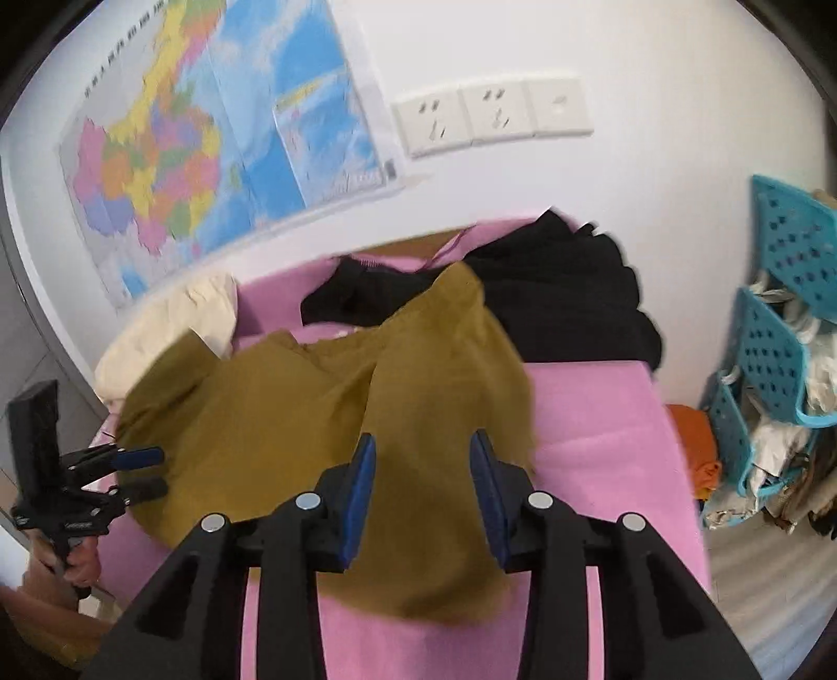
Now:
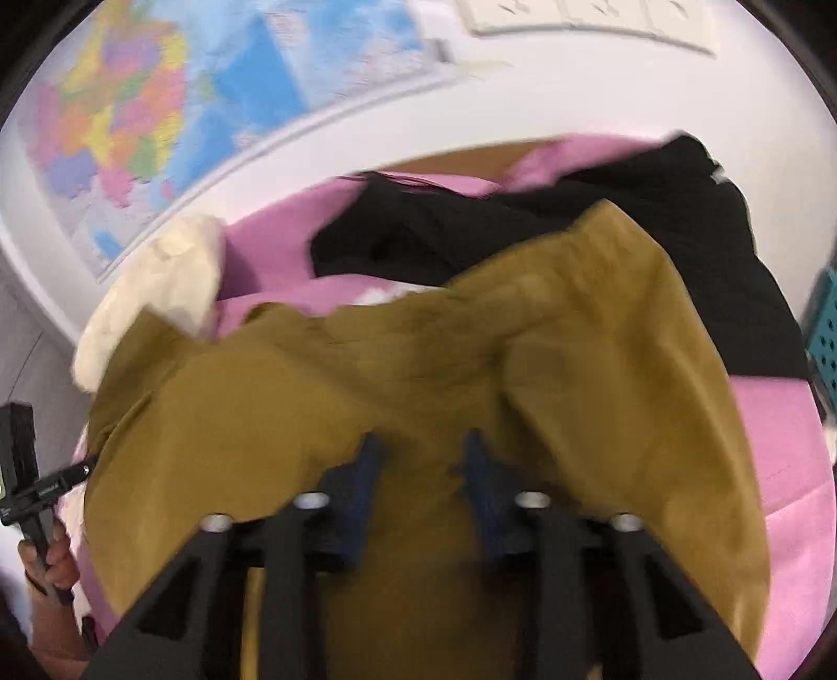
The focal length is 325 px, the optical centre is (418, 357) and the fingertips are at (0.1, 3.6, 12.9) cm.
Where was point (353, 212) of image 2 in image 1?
[330, 282]
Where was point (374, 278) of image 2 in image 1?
[342, 325]
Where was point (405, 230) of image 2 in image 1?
[360, 293]
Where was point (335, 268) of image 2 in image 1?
[317, 319]
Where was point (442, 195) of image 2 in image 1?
[388, 272]
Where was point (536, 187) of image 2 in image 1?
[449, 262]
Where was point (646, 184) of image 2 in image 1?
[517, 251]
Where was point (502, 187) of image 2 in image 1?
[429, 264]
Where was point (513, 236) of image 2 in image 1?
[413, 294]
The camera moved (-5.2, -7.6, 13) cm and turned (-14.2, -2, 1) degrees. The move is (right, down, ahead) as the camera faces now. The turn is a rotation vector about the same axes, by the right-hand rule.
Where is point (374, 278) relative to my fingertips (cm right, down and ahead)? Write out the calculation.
In image 1: (342, 325)
Lens distortion: small
Without the rotation = (342, 325) rotated by (14.2, 2, -1) degrees = (349, 242)
Shift in y = 242 - 278 = -36 px
Pixels from centre = 242 - 357 = -115 px
Depth = (focal length × move down - pixels from centre × move ahead) / shift = (325 × (-7.6) - (-115) × 13) / (-36) = (-2470 - (-1495)) / (-36) = -975 / (-36) = 27.1 cm
Right of the camera ≈ -3.7 cm
Down from the camera ≈ -6.7 cm
From the fingertips = (right, down, depth) - fingertips = (-3.7, -6.7, 27.1) - (0.1, 3.6, 12.9) = (-3.8, -10.3, 14.2) cm
Between the fingers? no
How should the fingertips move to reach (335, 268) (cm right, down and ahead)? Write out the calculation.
In image 1: (317, 319)
Lens distortion: too large to triangulate
Estimated depth ≈ 31.7 cm
Right of the camera ≈ -8.5 cm
Down from the camera ≈ -9.1 cm
From the fingertips = (right, down, depth) - fingertips = (-8.5, -9.1, 31.7) - (0.1, 3.6, 12.9) = (-8.6, -12.7, 18.8) cm
Between the fingers? no
